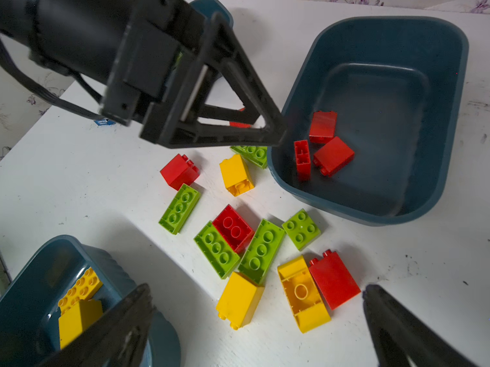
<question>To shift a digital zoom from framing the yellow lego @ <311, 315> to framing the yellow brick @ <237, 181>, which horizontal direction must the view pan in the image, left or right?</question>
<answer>left</answer>
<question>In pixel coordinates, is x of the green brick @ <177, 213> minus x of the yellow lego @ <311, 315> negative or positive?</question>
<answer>negative</answer>
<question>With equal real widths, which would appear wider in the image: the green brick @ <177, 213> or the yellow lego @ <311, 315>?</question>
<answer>the yellow lego</answer>
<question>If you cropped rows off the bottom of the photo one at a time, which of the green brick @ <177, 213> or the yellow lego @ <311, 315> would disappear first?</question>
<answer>the yellow lego</answer>
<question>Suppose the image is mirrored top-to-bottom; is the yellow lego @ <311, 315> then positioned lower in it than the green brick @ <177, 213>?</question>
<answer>no</answer>
